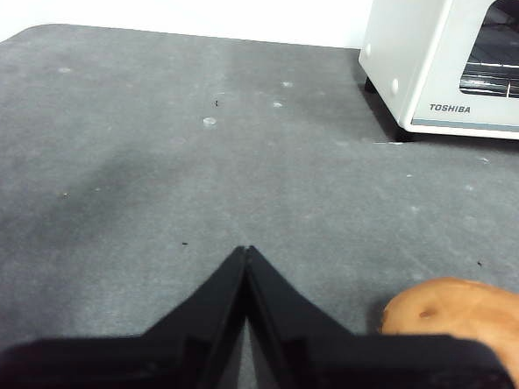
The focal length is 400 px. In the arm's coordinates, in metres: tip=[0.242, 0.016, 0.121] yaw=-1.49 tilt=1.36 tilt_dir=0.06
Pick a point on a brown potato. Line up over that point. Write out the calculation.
Brown potato: at (467, 309)
Where the gripper would land: below the picture
Error right in the picture ≈ 0.113 m
Error up in the picture ≈ 0.042 m
Picture right, in the arm's axes = (cos(yaw), sin(yaw)) = (cos(-1.49), sin(-1.49)) = (0.081, -0.997)
Picture up, in the arm's axes = (-sin(yaw), cos(yaw)) = (0.997, 0.081)
Move = error right × picture right + error up × picture up = 0.113 × (0.081, -0.997) + 0.042 × (0.997, 0.081) = (0.051, -0.109) m
Target = tip + move = (0.242, 0.016) + (0.051, -0.109) = (0.293, -0.093) m
Length of the move = √(0.051² + (-0.109)²) = 0.120 m
Lined up to begin with (within 0.02 m)? 0.120 ≥ 0.02, so no
